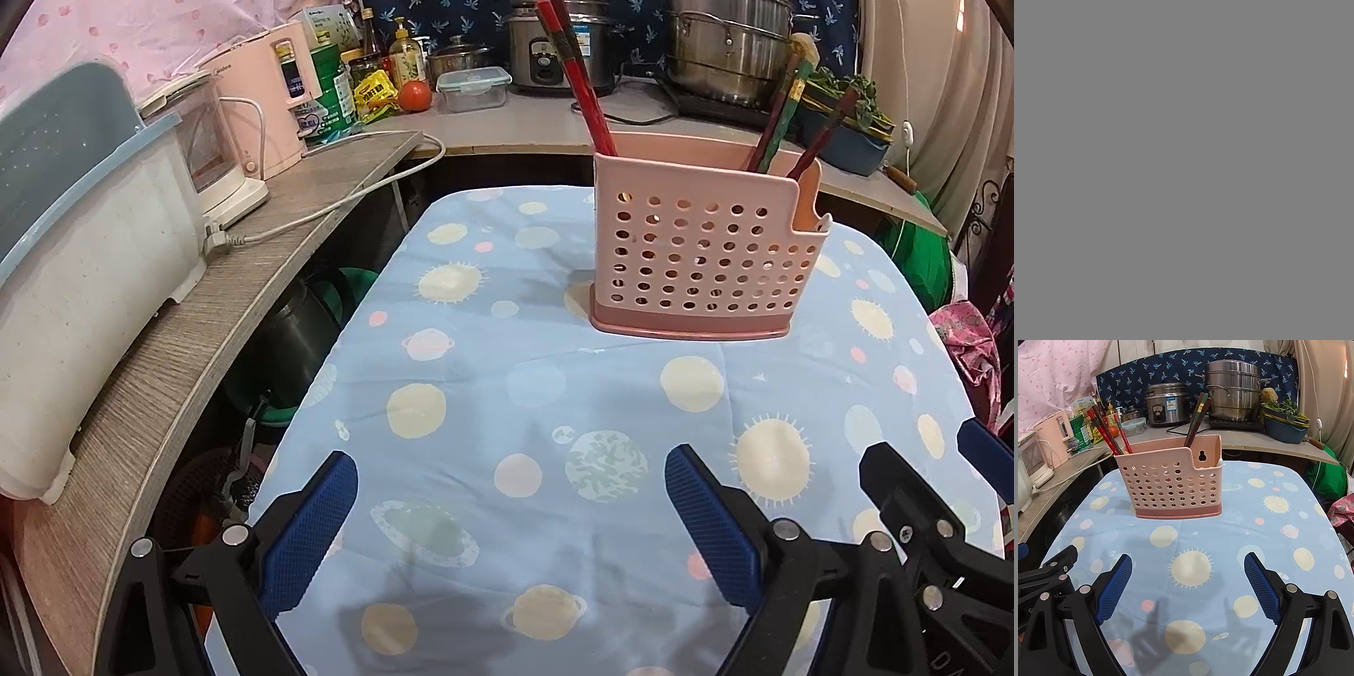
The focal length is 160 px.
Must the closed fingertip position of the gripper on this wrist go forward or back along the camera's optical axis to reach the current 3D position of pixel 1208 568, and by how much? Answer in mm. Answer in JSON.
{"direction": "forward", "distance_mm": 106}

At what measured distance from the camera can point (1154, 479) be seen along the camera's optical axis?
0.884ft

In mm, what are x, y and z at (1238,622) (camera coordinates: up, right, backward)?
(-151, 69, -163)

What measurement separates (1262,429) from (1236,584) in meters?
0.730

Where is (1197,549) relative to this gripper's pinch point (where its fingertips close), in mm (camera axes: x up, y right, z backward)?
(-28, 16, -134)

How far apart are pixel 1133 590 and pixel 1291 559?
10.38 inches

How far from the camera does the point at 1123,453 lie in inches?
10.63

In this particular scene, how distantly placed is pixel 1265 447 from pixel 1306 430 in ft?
0.910

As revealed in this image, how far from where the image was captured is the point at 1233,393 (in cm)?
55.9

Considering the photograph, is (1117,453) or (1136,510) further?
(1136,510)

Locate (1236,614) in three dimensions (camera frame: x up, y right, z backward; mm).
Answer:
(-143, 67, -173)

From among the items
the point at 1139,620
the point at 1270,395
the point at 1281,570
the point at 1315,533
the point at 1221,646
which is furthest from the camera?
the point at 1270,395

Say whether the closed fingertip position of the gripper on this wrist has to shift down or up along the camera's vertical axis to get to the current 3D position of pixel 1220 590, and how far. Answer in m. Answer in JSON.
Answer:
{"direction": "down", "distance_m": 0.077}

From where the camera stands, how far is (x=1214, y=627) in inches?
6.48

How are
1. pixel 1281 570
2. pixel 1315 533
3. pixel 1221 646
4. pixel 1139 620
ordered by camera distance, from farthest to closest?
pixel 1315 533
pixel 1281 570
pixel 1139 620
pixel 1221 646

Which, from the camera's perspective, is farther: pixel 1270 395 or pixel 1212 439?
pixel 1270 395

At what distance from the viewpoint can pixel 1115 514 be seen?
14.06 inches

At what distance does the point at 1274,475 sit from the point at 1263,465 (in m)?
0.067

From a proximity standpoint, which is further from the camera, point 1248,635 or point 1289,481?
point 1289,481

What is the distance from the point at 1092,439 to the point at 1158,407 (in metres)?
0.465

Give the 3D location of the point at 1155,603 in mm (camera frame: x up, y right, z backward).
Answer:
(-137, -44, -198)

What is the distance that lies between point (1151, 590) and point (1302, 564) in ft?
0.825

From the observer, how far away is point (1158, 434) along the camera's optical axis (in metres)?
0.713

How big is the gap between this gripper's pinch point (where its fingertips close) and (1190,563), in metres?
0.126

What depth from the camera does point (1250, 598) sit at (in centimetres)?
18.6

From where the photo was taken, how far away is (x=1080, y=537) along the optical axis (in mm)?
307

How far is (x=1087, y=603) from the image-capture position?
5.5 centimetres
